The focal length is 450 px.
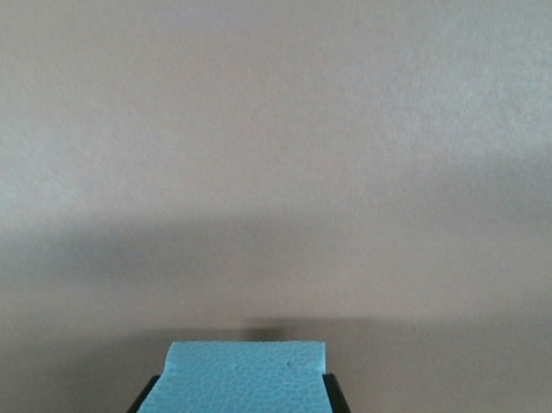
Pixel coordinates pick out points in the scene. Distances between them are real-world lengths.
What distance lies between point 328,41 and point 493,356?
16.1 centimetres

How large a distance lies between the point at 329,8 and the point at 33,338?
21.0 centimetres

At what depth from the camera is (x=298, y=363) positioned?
0.146 meters

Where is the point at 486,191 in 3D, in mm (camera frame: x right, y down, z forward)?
(92, -6, 198)

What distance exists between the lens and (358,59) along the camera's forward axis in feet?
0.652

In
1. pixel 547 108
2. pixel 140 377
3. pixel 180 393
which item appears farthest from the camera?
pixel 140 377

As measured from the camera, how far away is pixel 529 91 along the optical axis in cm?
19.4

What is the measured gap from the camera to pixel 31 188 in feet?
0.702

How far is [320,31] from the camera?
0.199m

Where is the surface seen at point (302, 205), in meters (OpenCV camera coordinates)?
(0.012, 0.000, 0.205)

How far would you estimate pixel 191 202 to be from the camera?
20.8cm

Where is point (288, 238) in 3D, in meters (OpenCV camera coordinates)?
(0.006, 0.015, 0.206)

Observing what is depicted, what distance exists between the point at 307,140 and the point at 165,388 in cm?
12.0

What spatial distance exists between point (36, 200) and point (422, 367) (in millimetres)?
199

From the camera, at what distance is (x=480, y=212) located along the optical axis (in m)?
0.199

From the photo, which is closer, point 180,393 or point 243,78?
point 180,393

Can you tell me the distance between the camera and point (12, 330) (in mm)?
220

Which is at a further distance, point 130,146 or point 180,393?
point 130,146

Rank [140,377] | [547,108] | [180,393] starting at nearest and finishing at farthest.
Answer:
[180,393] < [547,108] < [140,377]

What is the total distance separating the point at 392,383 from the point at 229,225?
10.6 centimetres

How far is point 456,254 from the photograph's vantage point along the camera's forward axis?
0.201 meters

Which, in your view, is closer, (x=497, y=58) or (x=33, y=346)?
(x=497, y=58)

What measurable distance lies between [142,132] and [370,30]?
111 millimetres
